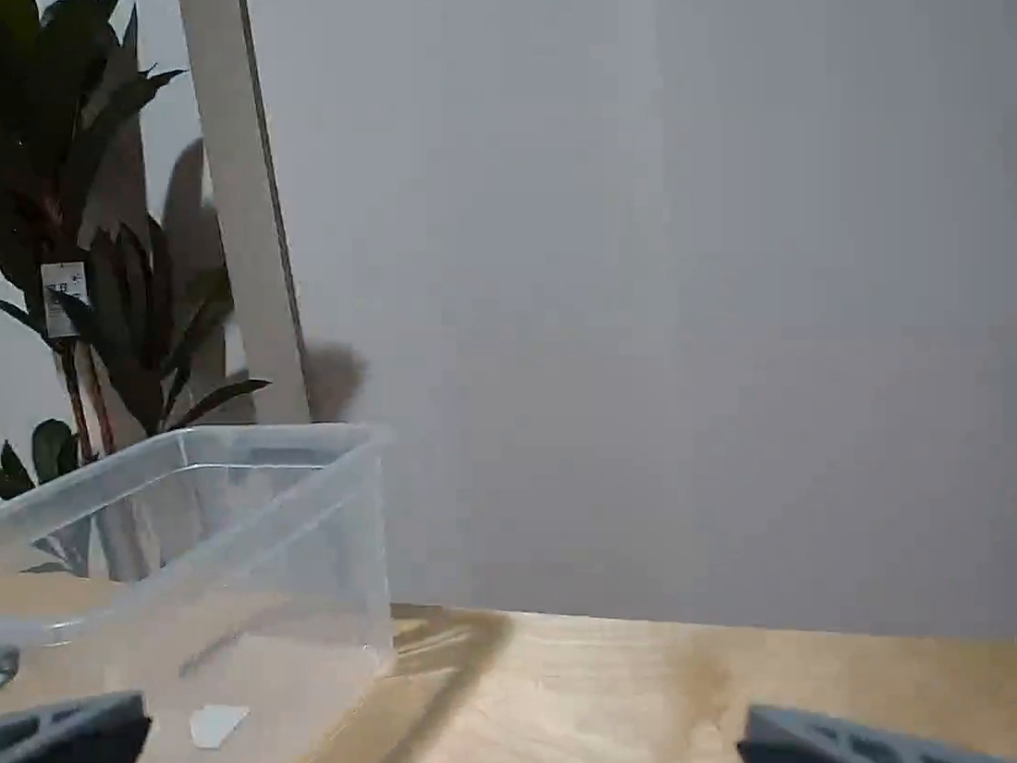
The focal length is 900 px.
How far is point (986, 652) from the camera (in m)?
0.514
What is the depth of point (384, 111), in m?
1.625
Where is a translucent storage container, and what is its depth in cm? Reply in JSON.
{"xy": [204, 570], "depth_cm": 41.6}
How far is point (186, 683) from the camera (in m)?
0.421
